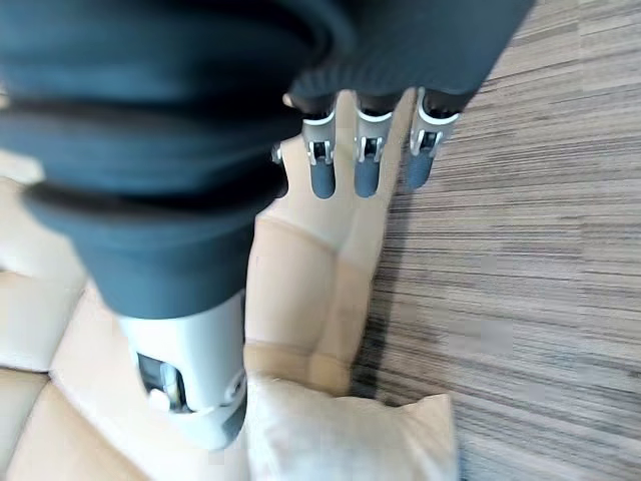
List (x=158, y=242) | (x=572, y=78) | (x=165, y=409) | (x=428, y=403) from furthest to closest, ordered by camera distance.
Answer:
(x=572, y=78) > (x=428, y=403) > (x=165, y=409) > (x=158, y=242)

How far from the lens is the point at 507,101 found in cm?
74.2

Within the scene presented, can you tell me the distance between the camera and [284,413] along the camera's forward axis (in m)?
0.364

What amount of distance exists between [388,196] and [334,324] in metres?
0.352

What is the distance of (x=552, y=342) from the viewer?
0.533m

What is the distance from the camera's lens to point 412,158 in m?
0.159

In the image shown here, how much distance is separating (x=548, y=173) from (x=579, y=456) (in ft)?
1.645

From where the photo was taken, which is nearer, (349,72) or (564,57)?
(349,72)

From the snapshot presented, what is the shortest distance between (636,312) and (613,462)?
227 mm

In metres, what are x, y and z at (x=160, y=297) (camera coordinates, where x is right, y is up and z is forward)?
(-0.024, -0.007, 0.051)

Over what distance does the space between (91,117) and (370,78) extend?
2.17 inches

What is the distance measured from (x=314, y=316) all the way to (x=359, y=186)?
33.4 centimetres

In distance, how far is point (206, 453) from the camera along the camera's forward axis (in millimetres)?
383

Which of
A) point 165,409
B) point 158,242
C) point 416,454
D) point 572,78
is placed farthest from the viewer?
point 572,78

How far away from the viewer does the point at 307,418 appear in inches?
14.67

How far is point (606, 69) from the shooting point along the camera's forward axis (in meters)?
0.647

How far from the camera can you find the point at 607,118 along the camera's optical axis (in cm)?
61.3

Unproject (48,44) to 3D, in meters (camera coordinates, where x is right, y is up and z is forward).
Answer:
(-0.028, 0.023, 0.034)

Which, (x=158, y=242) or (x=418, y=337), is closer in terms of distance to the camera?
(x=158, y=242)

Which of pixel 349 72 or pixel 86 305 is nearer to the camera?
pixel 349 72

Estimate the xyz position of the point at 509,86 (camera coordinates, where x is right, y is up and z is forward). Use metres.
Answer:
(0.482, 0.402, 0.753)

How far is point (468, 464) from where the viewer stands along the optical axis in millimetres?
531

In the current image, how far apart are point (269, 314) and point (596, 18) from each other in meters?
0.976
